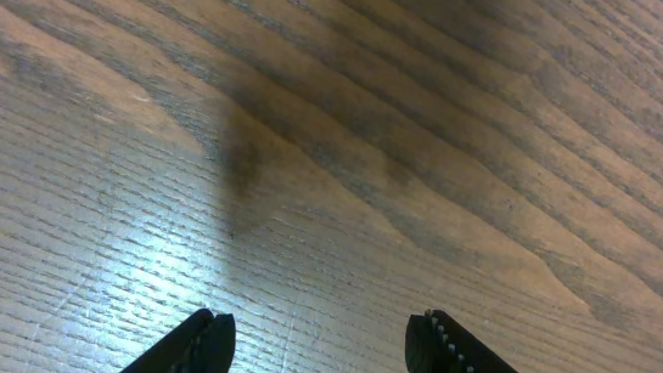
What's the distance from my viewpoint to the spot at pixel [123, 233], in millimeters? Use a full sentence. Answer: From the viewpoint of this photo, the spot at pixel [123, 233] is 125 millimeters away.
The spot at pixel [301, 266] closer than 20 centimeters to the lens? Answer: yes
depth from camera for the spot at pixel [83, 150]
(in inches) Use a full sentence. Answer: The distance from the camera to the spot at pixel [83, 150] is 5 inches.
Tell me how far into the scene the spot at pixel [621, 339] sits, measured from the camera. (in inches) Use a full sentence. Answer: From the viewpoint of this photo, the spot at pixel [621, 339] is 6 inches away.
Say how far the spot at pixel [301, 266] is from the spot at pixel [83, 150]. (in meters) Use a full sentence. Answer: Taking depth into account, the spot at pixel [301, 266] and the spot at pixel [83, 150] are 0.08 meters apart.
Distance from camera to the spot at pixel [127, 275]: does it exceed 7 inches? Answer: no
